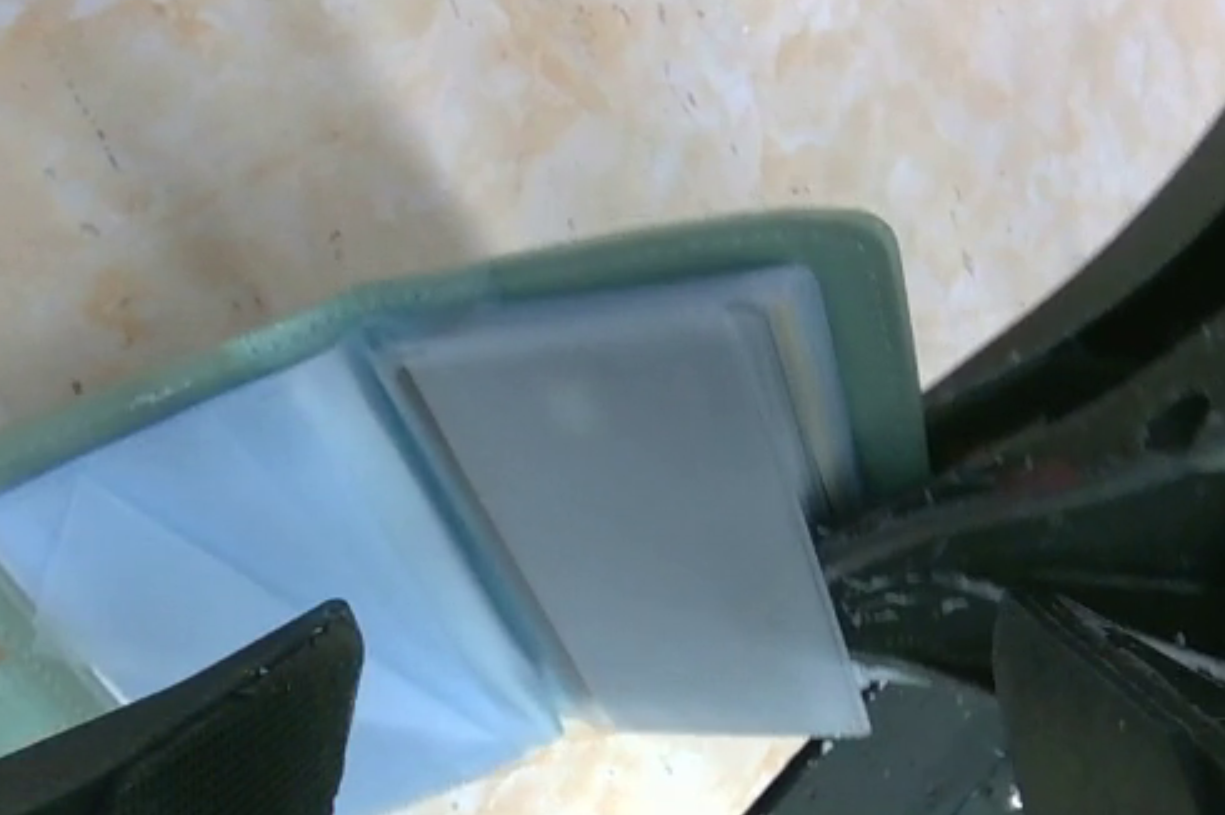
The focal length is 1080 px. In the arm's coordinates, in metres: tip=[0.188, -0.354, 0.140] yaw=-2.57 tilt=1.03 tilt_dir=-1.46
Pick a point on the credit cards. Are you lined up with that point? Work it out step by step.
Credit cards: pixel (638, 516)
Where the gripper would land if lowered straight down: (551, 597)
Gap right in the image ≈ 0.006 m
Gap up in the image ≈ 0.014 m
Image right, in the arm's axes = (cos(yaw), sin(yaw)) = (cos(-2.57), sin(-2.57)) = (-0.841, -0.541)
Image up, in the arm's axes = (-sin(yaw), cos(yaw)) = (0.541, -0.841)
Move = gap right × image right + gap up × image up = 0.006 × (-0.841, -0.541) + 0.014 × (0.541, -0.841) = (0.003, -0.015) m
Target = tip + move = (0.188, -0.354) + (0.003, -0.015) = (0.191, -0.369) m
Distance to move = √(0.003² + (-0.015)²) = 0.015 m
Lined up (within 0.02 m)? 0.015 < 0.02, so yes
